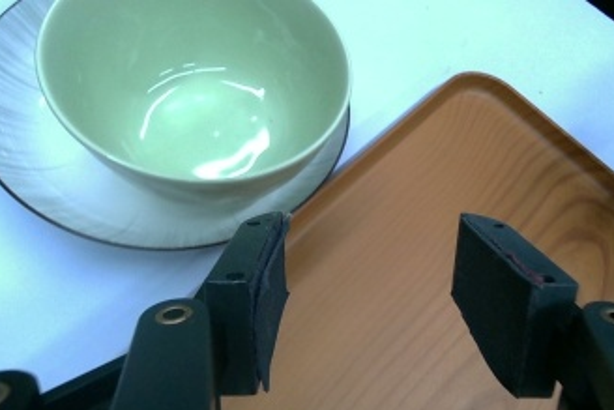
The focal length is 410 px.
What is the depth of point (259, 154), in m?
0.23
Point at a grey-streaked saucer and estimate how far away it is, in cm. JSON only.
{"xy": [40, 163], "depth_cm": 19.3}
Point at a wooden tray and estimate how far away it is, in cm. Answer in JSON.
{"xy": [384, 384], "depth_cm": 19.7}
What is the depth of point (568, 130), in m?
0.30
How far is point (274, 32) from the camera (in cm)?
21.0
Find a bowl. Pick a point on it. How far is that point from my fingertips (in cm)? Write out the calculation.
Where the fingertips would meet: at (366, 252), depth ≈ 11.4 cm
Bowl: at (195, 87), depth ≈ 23.7 cm
Forward = object depth − fingertip depth = 23.7 − 11.4 = 12.3 cm
Right of the fingertips ≈ -8.9 cm
Down from the fingertips ≈ -8.8 cm
Total distance = √(forward² + right² + down²) = √(12.3² + (-8.9)² + (-8.8)²) = 17.5 cm
